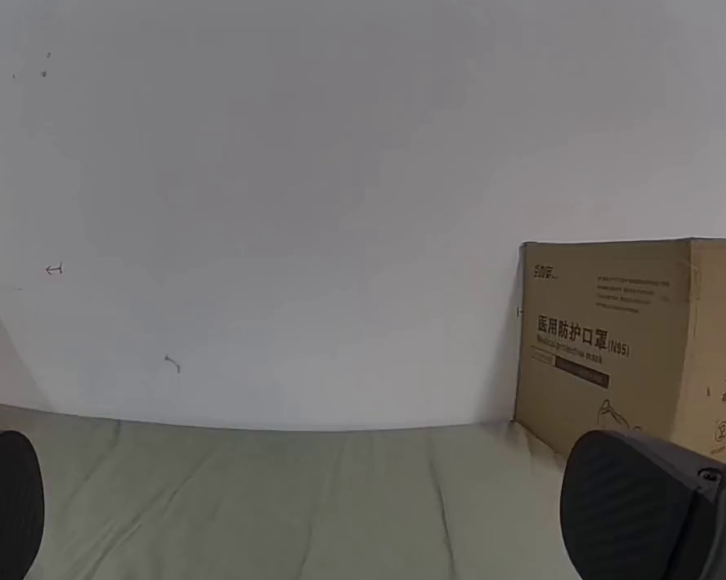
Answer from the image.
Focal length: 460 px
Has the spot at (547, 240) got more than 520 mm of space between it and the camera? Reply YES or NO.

YES

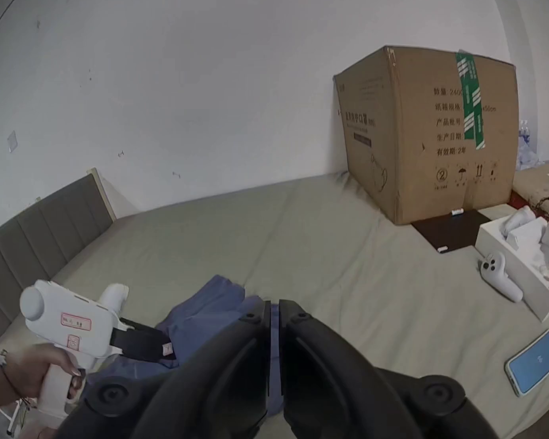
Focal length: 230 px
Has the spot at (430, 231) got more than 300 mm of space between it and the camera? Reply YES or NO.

YES

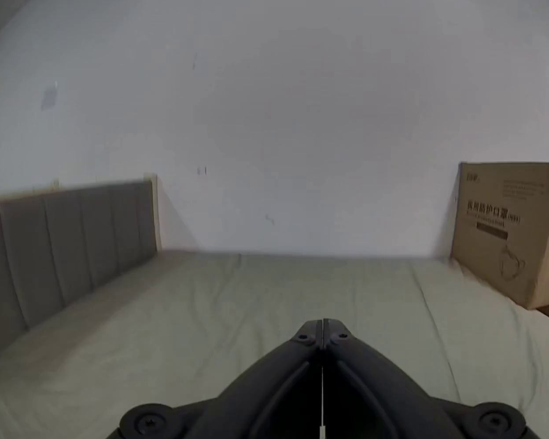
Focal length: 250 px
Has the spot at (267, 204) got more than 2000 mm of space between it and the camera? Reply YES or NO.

NO

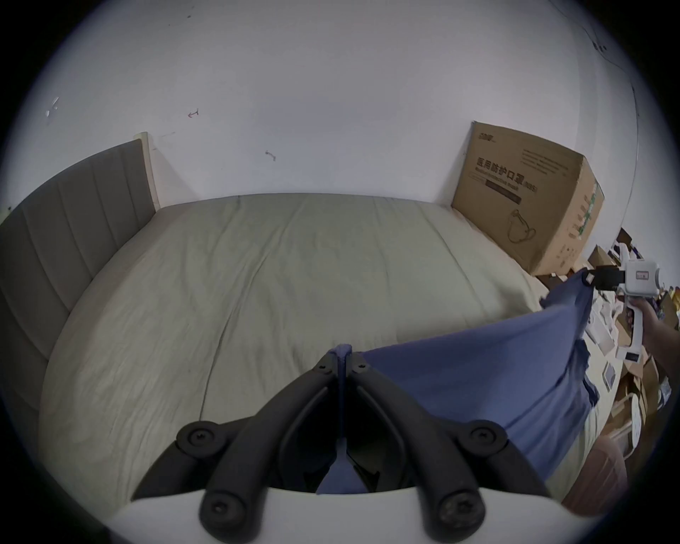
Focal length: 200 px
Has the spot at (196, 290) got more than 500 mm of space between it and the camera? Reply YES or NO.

NO

